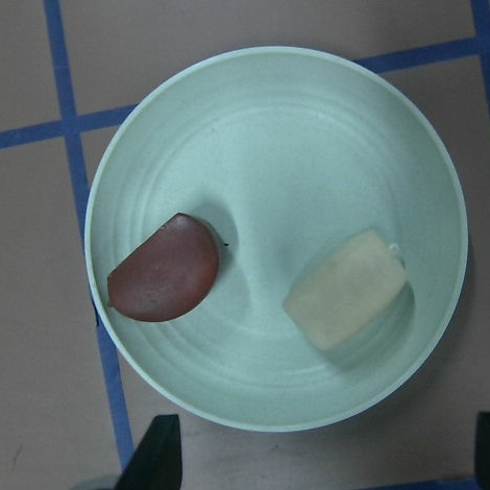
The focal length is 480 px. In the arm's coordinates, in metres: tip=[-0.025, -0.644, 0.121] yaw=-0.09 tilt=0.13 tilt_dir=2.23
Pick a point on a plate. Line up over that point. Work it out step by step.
Plate: at (288, 146)
Spot straight below the gripper: (326, 352)
Error right in the picture ≈ -0.020 m
Error up in the picture ≈ 0.115 m
Picture right, in the arm's axes = (cos(yaw), sin(yaw)) = (cos(-0.09), sin(-0.09)) = (0.996, -0.090)
Picture up, in the arm's axes = (-sin(yaw), cos(yaw)) = (0.090, 0.996)
Move = error right * picture right + error up * picture up = -0.020 * (0.996, -0.090) + 0.115 * (0.090, 0.996) = (-0.010, 0.116) m
Target = tip + move = (-0.025, -0.644) + (-0.010, 0.116) = (-0.035, -0.528) m
Distance to move = sqrt((-0.010)^2 + 0.116^2) = 0.116 m
Lined up before moving (within 0.02 m)? 0.116 >= 0.02, so no
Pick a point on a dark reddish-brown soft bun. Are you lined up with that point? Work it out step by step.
Dark reddish-brown soft bun: at (167, 275)
Spot straight below the gripper: (326, 352)
Error right in the picture ≈ -0.078 m
Error up in the picture ≈ 0.045 m
Picture right, in the arm's axes = (cos(yaw), sin(yaw)) = (cos(-0.09), sin(-0.09)) = (0.996, -0.090)
Picture up, in the arm's axes = (-sin(yaw), cos(yaw)) = (0.090, 0.996)
Move = error right * picture right + error up * picture up = -0.078 * (0.996, -0.090) + 0.045 * (0.090, 0.996) = (-0.074, 0.052) m
Target = tip + move = (-0.025, -0.644) + (-0.074, 0.052) = (-0.099, -0.592) m
Distance to move = sqrt((-0.074)^2 + 0.052^2) = 0.090 m
Lined up (within 0.02 m)? 0.090 >= 0.02, so no
